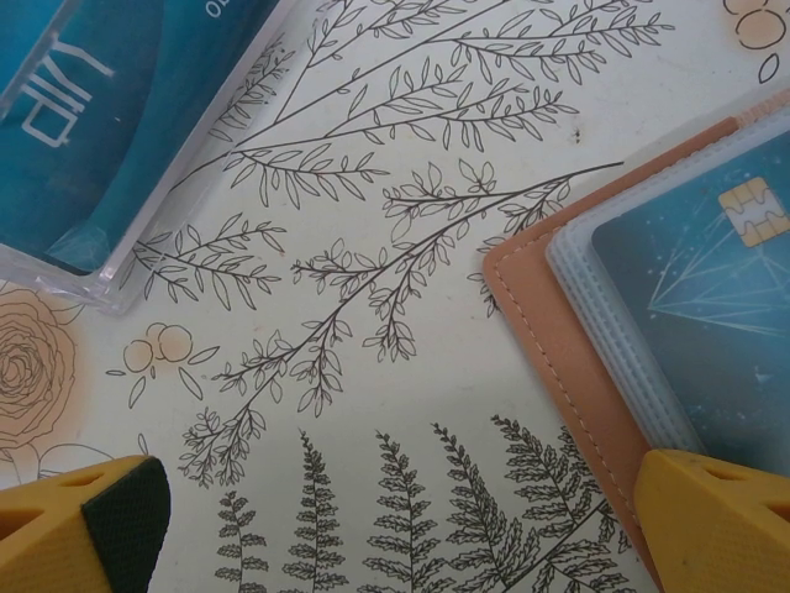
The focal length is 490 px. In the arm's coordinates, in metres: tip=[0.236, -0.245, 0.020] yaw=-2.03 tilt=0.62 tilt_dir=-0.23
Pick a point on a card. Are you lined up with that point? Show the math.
Card: at (704, 309)
Where the gripper would land if lowered vertically: (409, 465)
Gap right in the image ≈ 0.058 m
Gap up in the image ≈ 0.031 m
Image right, in the arm's axes = (cos(yaw), sin(yaw)) = (cos(-2.03), sin(-2.03)) = (-0.443, -0.896)
Image up, in the arm's axes = (-sin(yaw), cos(yaw)) = (0.896, -0.443)
Move = gap right · image right + gap up · image up = 0.058 · (-0.443, -0.896) + 0.031 · (0.896, -0.443) = (0.002, -0.066) m
Goal = tip + move = (0.236, -0.245) + (0.002, -0.066) = (0.238, -0.311) m
Length of the move = √(0.002² + (-0.066)²) = 0.066 m
Lined up (within 0.02 m)? 0.066 ≥ 0.02, so no
